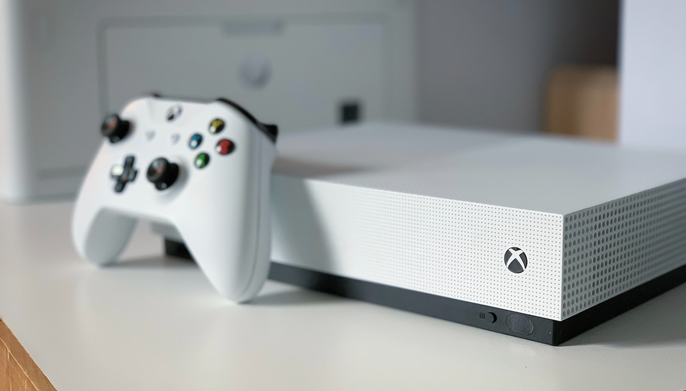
Q1. narrower than 30 centimeters, the white game controller at pixel (185, 188)? Return a boolean.
A1. true

Q2. Can you tell how far the white game controller at pixel (185, 188) is from the camera? Give it in cm. No need to be exact.
A2. approximately 90 centimeters

